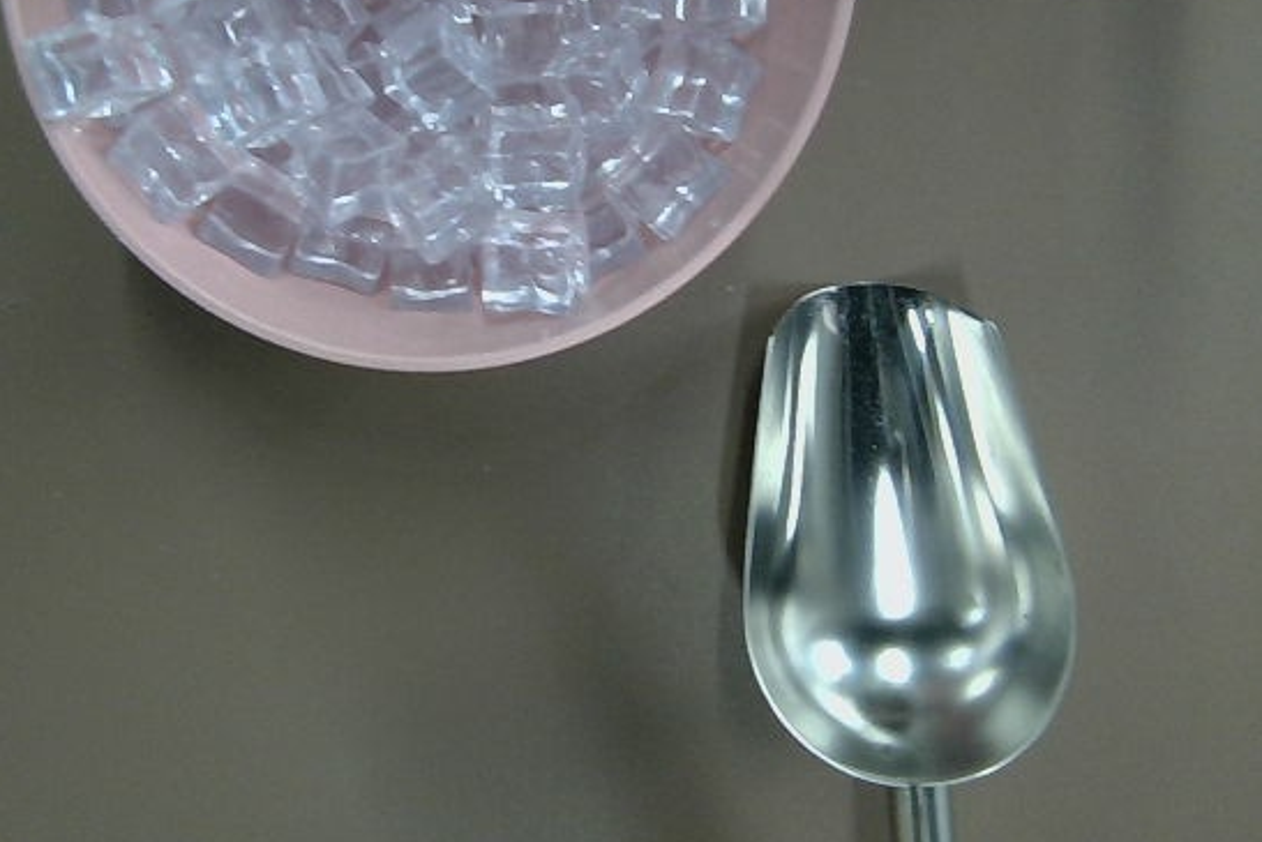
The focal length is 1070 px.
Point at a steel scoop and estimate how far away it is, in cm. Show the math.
Pixel: (907, 596)
Endpoints: (746, 567), (1067, 567)
Size in pixels = 1067 - 746 = 321 px
Actual size ≈ 9.8 cm
Depth = focal length × actual size / size in pixels = 1070 × 9.8 / 321 = 32.7 cm
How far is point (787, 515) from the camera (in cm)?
32.5
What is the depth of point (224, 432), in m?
0.356
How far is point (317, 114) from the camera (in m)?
0.286
